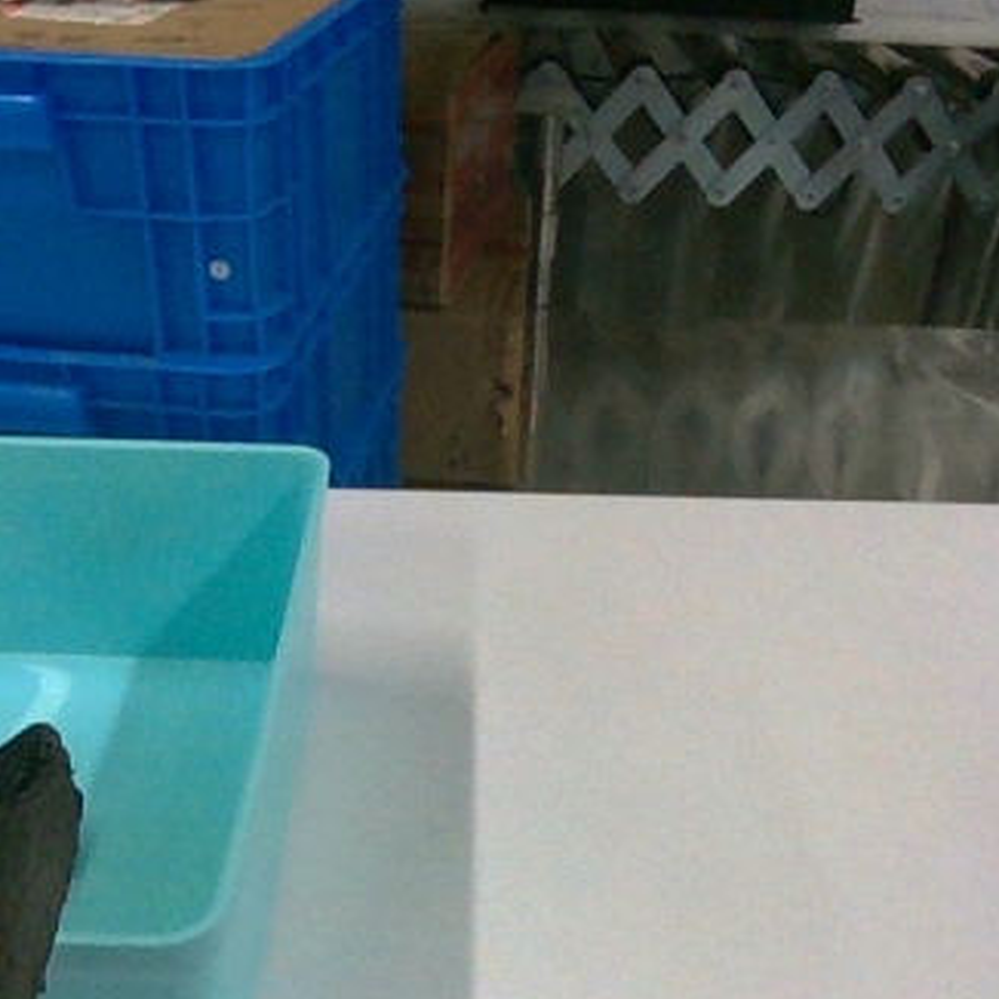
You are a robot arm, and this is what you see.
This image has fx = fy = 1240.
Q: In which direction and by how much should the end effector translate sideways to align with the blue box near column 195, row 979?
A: 7.2 cm to the left
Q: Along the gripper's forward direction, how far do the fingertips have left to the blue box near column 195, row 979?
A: approx. 12.0 cm
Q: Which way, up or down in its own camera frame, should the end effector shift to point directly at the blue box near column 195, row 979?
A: down
